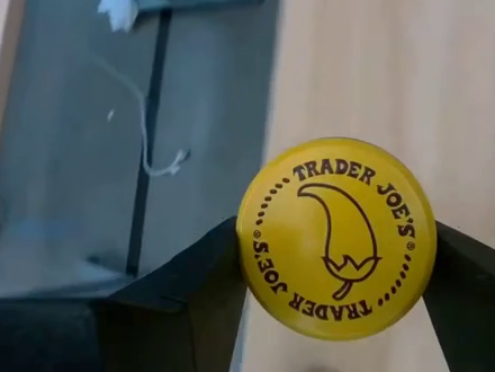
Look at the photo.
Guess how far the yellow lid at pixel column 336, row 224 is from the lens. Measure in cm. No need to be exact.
8 centimetres

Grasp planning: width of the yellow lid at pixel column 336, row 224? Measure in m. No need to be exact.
0.05 metres

